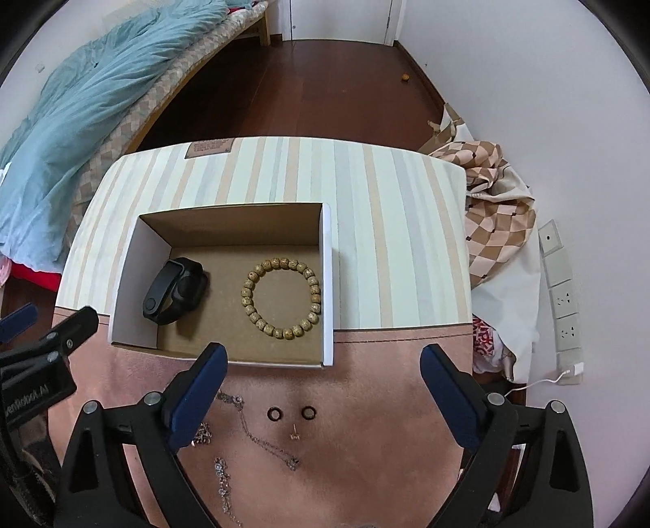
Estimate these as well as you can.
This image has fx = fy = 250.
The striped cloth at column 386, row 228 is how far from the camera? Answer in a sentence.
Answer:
Measured from the camera, the striped cloth at column 386, row 228 is 262 millimetres away.
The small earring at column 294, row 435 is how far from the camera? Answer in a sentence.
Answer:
Measured from the camera, the small earring at column 294, row 435 is 191 millimetres away.
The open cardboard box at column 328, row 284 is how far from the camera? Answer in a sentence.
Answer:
Measured from the camera, the open cardboard box at column 328, row 284 is 164 millimetres away.
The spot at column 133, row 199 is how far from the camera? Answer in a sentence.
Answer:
Measured from the camera, the spot at column 133, row 199 is 272 millimetres away.
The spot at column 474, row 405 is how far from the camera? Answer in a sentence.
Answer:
Measured from the camera, the spot at column 474, row 405 is 63 millimetres away.
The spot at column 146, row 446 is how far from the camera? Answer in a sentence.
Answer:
Measured from the camera, the spot at column 146, row 446 is 43 millimetres away.
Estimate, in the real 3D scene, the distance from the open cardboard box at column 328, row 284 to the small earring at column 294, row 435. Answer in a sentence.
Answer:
In the real scene, the open cardboard box at column 328, row 284 and the small earring at column 294, row 435 are separated by 142 millimetres, point to point.
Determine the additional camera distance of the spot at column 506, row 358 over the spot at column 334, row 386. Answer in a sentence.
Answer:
Along the optical axis, the spot at column 506, row 358 lies beyond the spot at column 334, row 386 by 253 millimetres.
